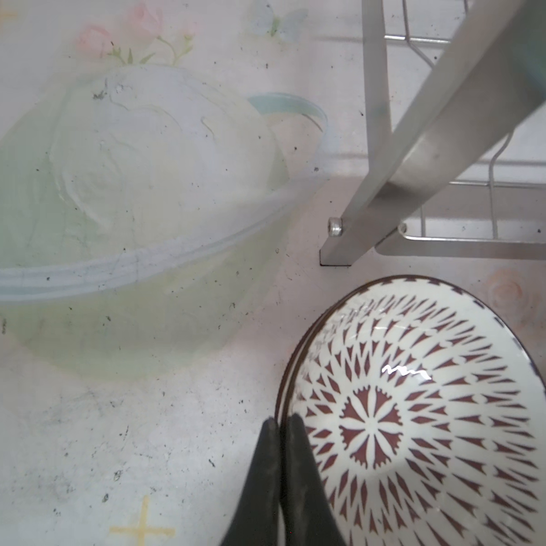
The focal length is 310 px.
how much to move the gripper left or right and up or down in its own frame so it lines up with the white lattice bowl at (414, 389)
Right: 6.1 centimetres, then down: 2.4 centimetres.
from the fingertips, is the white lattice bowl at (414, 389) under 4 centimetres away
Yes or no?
No.
